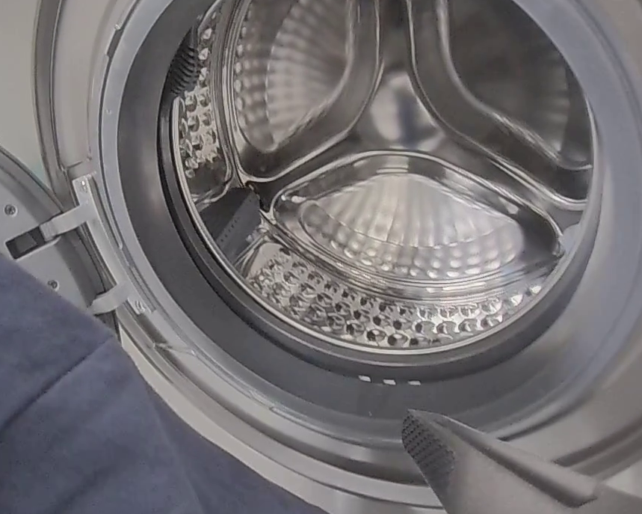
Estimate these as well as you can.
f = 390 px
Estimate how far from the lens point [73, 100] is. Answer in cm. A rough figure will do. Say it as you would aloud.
Twenty-three centimetres.
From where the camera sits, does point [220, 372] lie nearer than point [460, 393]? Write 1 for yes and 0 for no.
0
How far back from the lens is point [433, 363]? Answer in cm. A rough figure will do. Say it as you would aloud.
Thirty centimetres.
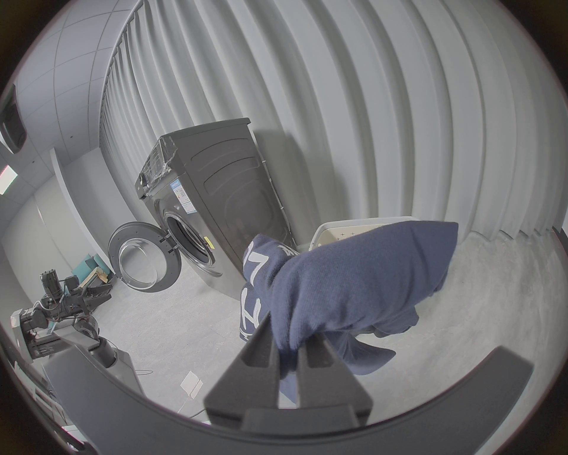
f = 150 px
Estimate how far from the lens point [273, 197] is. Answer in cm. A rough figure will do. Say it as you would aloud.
Seventy-three centimetres.
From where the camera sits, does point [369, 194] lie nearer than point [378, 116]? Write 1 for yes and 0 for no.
0
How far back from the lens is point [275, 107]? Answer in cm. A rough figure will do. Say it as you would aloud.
Sixty-six centimetres.
